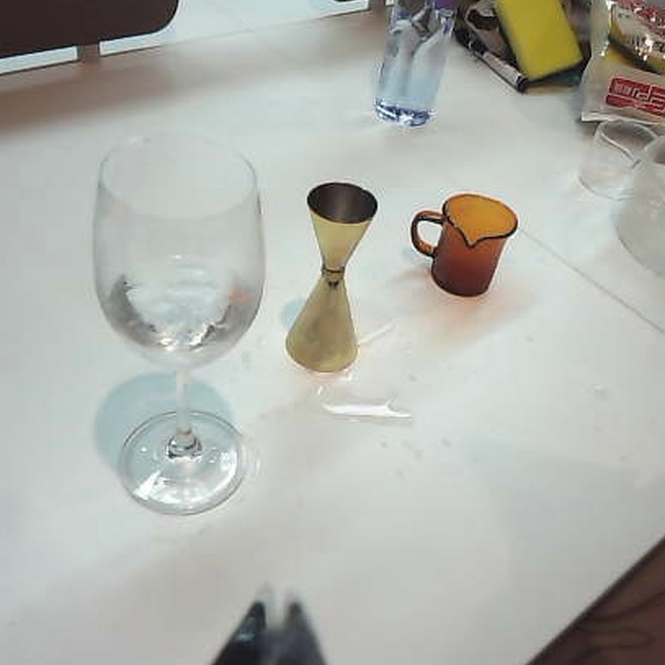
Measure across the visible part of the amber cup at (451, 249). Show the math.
Real size ≈ 7.6 cm
Opposite edges: (436, 281), (479, 195)
Apparent size = sqrt((479 - 436)^2 + (281 - 195)^2) = 96 px
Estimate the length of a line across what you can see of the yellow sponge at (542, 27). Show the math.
Real size ≈ 7.1 cm
Opposite edges: (510, 41), (566, 17)
Apparent size = sqrt((566 - 510)^2 + (41 - 17)^2) = 61 px
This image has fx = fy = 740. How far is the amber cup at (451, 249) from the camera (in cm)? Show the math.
Depth = focal length * real size / apparent size = 740 * 7.6 / 96 = 58.6 cm
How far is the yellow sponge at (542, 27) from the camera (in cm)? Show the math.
Depth = focal length * real size / apparent size = 740 * 7.1 / 61 = 86.1 cm
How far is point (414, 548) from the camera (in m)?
0.425
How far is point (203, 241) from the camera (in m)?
0.307
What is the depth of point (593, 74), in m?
0.802
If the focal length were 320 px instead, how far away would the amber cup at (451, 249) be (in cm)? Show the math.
Depth = focal length * real size / apparent size = 320 * 7.6 / 96 = 25.3 cm
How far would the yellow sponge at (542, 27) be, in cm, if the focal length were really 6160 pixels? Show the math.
Depth = focal length * real size / apparent size = 6160 * 7.1 / 61 = 717.0 cm
